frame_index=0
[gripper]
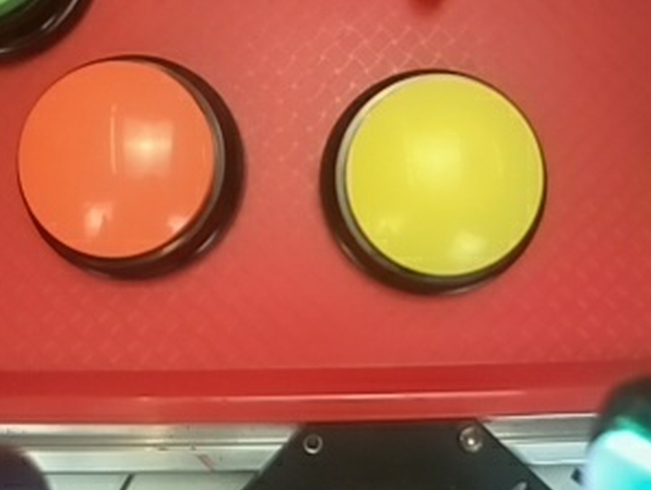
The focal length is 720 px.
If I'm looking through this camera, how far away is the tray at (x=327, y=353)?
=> Close to 0.296 meters.
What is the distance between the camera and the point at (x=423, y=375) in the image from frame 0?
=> Its depth is about 0.291 meters.
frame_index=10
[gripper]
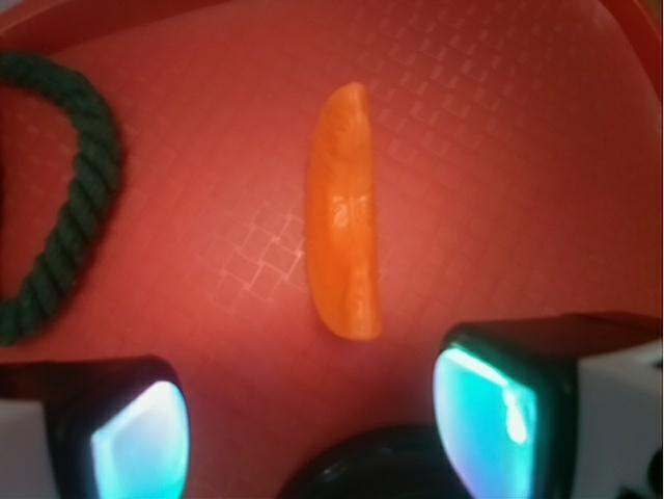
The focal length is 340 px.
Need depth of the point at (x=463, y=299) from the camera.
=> Maybe 0.113 meters.
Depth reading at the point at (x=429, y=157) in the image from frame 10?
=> The point at (x=429, y=157) in the image from frame 10 sits about 0.119 meters away.
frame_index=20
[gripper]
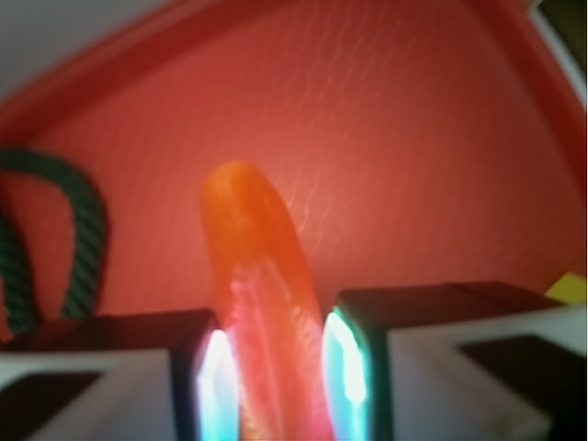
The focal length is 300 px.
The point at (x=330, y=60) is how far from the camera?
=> Approximately 0.151 meters.
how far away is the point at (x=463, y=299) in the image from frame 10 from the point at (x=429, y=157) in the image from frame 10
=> It's about 0.050 meters.
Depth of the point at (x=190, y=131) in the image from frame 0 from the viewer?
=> The camera is 0.263 meters from the point at (x=190, y=131) in the image from frame 0.
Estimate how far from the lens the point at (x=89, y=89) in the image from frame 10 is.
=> Looks like 0.115 meters.
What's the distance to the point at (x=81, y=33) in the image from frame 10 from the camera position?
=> Somewhere near 0.120 meters.
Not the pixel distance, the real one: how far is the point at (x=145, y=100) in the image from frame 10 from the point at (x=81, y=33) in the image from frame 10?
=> I'd say 0.041 meters.
